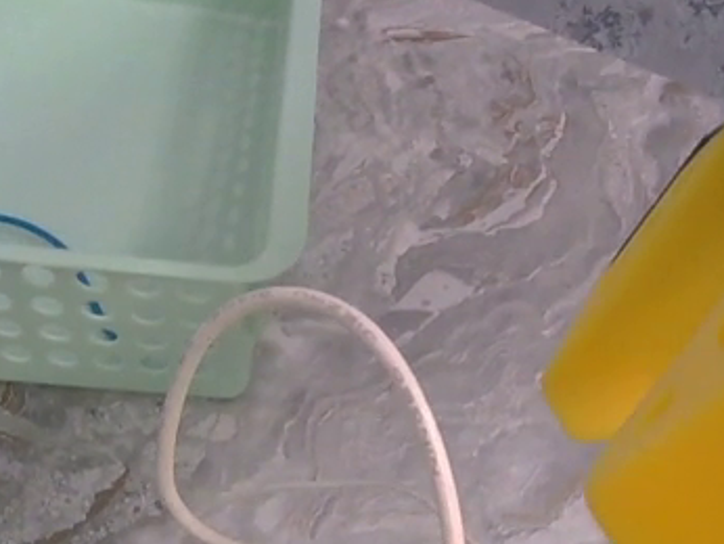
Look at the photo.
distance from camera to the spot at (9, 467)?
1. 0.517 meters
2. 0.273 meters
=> 2. 0.273 meters
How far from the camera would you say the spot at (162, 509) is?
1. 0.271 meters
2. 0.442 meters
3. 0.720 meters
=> 1. 0.271 meters
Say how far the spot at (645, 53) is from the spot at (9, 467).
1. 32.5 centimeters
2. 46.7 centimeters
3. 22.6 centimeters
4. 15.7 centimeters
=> 2. 46.7 centimeters
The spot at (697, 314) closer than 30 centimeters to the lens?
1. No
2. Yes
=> 2. Yes
